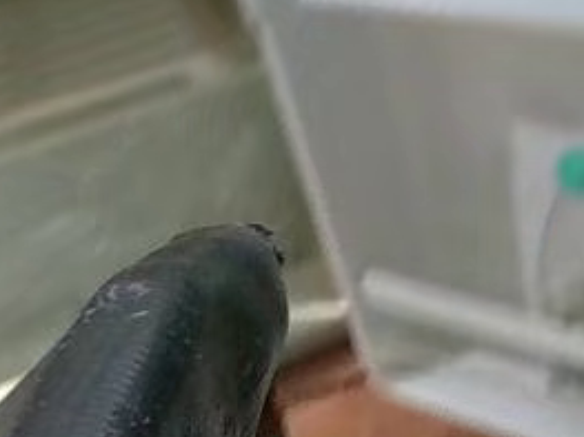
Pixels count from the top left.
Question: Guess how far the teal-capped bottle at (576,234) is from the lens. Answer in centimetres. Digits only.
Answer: 56.4

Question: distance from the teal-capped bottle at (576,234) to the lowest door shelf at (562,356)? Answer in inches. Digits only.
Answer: 3.2

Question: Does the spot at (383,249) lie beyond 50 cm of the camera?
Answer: Yes.

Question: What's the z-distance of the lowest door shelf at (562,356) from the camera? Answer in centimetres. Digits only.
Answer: 55.6

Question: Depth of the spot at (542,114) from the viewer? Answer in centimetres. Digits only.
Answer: 54.1

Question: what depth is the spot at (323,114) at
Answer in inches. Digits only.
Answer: 22.1

